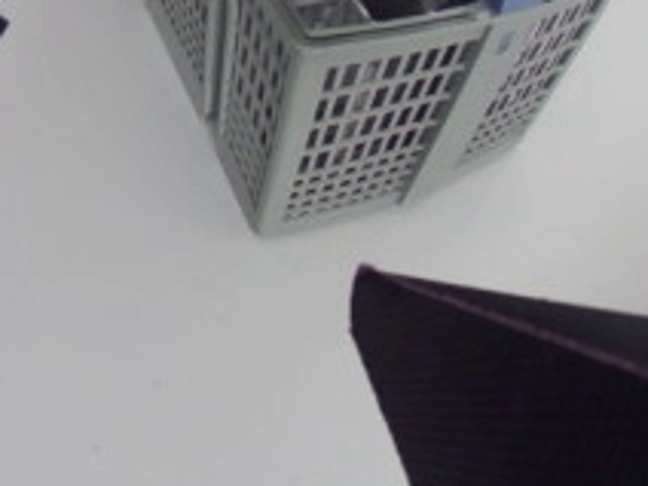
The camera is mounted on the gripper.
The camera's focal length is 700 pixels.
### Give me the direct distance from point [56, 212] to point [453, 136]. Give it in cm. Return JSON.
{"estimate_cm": 16.1}

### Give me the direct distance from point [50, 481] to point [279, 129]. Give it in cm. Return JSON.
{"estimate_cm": 14.5}

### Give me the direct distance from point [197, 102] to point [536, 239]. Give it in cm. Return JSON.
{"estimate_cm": 16.6}

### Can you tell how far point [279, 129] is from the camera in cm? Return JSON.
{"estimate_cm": 21.6}

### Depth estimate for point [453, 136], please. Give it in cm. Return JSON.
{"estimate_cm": 25.6}

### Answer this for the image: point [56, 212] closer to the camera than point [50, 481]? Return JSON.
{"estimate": false}

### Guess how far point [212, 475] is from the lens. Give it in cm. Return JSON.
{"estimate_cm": 23.8}

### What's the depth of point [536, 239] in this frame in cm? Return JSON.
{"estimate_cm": 30.9}

